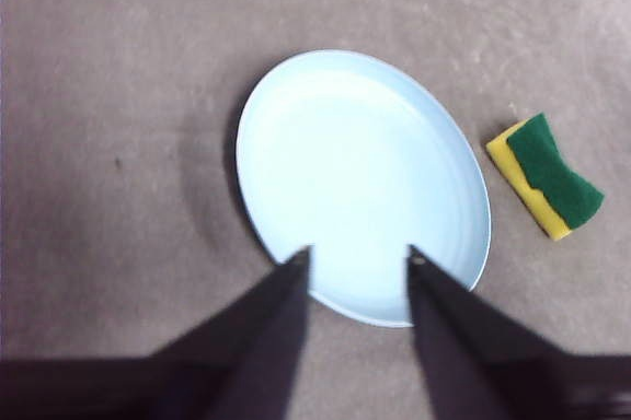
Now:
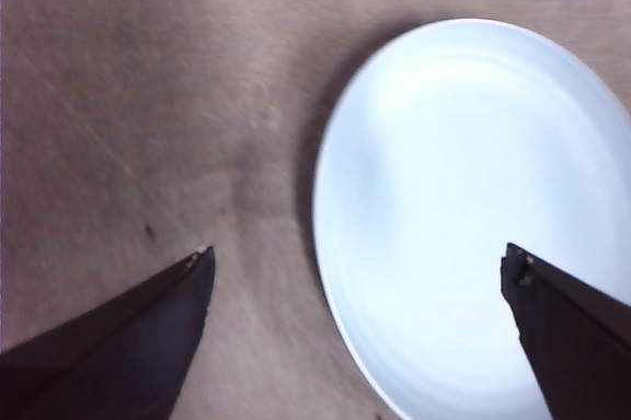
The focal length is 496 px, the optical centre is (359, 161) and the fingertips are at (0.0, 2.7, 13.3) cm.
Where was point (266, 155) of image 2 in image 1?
[203, 126]
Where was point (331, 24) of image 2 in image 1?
[251, 54]
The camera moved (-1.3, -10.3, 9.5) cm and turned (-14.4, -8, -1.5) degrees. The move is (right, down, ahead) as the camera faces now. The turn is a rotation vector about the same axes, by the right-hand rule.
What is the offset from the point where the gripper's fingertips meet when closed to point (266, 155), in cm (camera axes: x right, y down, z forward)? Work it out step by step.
Match in image 1: (203, 126)
Lens distortion: small
Corrected for the turn = (203, 126) rotated by (14.4, 8, 1.5) degrees = (273, -4)
Disparity in y = -4 - 155 = -159 px
Pixels from centre = -4 - 161 = -165 px
Depth = (focal length * move down - pixels from centre * move ahead) / disparity = (496 * (-10.3) - (-165) * 9.5) / (-159) = (-5108.8 - (-1567.5)) / (-159) = -3541.3 / (-159) = 22.3 cm
Right of the camera = (x - centre x) * depth / focal length = (266 - 359) * 22.3 / 496 = -4.2 cm
Down from the camera = (y - centre y) * depth / focal length = (155 - 161) * 22.3 / 496 = -0.3 cm
From the fingertips = (right, down, depth) - fingertips = (-4.2, -0.3, 22.3) - (0.0, 2.7, 13.3) = (-4.2, -3.0, 9.0) cm
Between the fingers? no
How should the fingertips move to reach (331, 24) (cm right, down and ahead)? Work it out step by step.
Match in image 1: (251, 54)
Lens distortion: small
Corrected for the turn = (251, 54) rotated by (14.4, 8, 1.5) degrees = (320, -85)
Disparity in y = -85 - 24 = -109 px
Pixels from centre = -85 - 161 = -246 px
Depth = (focal length * move down - pixels from centre * move ahead) / disparity = (496 * (-10.3) - (-246) * 9.5) / (-109) = (-5108.8 - (-2337)) / (-109) = -2771.8 / (-109) = 25.4 cm
Right of the camera = (x - centre x) * depth / focal length = (331 - 359) * 25.4 / 496 = -1.4 cm
Down from the camera = (y - centre y) * depth / focal length = (24 - 161) * 25.4 / 496 = -7.0 cm
From the fingertips = (right, down, depth) - fingertips = (-1.4, -7.0, 25.4) - (0.0, 2.7, 13.3) = (-1.4, -9.7, 12.1) cm
Between the fingers? no
